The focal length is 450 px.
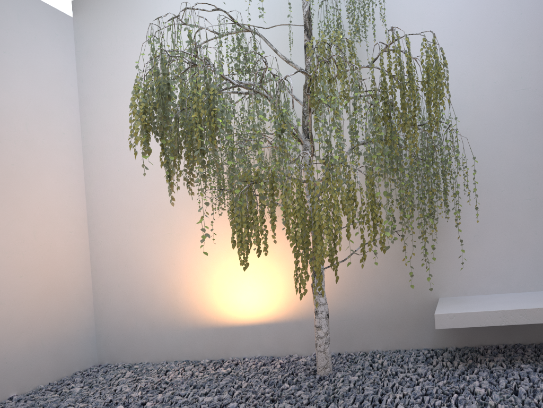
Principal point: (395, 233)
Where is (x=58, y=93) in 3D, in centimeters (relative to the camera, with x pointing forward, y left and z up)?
(392, 301, 123)

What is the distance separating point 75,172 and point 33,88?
2.43ft

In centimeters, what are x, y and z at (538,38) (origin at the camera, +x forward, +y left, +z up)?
(354, -109, 155)

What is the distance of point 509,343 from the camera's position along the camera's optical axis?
3.61 meters

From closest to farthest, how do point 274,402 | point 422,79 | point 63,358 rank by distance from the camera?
point 422,79, point 274,402, point 63,358

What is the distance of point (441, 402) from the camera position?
2507 millimetres

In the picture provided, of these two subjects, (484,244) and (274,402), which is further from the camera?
(484,244)

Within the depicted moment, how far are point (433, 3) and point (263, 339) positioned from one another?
3151 millimetres

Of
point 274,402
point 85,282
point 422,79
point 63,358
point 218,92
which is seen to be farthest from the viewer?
point 85,282

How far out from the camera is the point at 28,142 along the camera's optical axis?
3.62m

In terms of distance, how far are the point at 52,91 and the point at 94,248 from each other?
1.41m

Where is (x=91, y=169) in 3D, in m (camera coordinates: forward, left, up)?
(4.13, 2.84, 0.60)

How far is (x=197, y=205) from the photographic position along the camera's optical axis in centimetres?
398

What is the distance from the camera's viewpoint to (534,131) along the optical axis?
3.55m

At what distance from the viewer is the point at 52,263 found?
3.76 meters

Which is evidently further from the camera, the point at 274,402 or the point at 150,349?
the point at 150,349

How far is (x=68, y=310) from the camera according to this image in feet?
12.7

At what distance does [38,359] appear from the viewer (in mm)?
3584

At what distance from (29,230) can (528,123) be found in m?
4.07

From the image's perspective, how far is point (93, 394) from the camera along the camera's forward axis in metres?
3.29

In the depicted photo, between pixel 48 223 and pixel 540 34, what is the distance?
4.31 metres

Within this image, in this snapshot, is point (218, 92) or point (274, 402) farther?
point (274, 402)

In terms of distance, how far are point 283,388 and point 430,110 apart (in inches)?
80.8
